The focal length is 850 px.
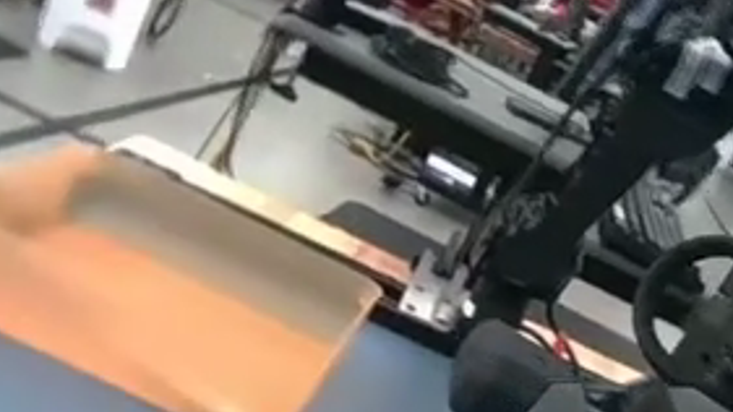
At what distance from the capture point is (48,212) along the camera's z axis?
2.259 feet

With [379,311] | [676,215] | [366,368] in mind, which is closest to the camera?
[366,368]

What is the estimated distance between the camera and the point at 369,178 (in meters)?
3.950

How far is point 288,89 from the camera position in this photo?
4.043ft

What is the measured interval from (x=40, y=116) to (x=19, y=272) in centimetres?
280.1

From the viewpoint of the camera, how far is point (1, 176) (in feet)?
2.047

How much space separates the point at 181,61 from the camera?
4450 millimetres

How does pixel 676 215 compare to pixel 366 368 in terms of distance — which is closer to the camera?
pixel 366 368

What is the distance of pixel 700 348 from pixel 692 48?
259 mm

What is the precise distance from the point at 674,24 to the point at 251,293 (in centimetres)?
39.8

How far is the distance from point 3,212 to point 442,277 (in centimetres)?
40.9

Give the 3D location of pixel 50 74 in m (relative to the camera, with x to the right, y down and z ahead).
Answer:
(-1.167, -0.493, 3.599)

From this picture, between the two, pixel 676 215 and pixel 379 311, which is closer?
pixel 379 311

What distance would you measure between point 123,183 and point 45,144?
2.386m

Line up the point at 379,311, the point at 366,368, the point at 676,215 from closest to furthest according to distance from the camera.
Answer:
the point at 366,368 < the point at 379,311 < the point at 676,215

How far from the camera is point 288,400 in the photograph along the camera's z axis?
54.5 cm

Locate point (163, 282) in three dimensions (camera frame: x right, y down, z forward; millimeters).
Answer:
(-150, 60, 692)

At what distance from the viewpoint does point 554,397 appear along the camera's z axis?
0.096 m

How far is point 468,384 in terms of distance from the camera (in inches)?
11.21

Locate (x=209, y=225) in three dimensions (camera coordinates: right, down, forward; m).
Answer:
(-0.122, 0.017, 0.733)

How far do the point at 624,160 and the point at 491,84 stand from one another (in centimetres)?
78.9

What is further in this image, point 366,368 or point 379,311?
point 379,311

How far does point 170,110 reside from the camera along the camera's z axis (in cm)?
378.2
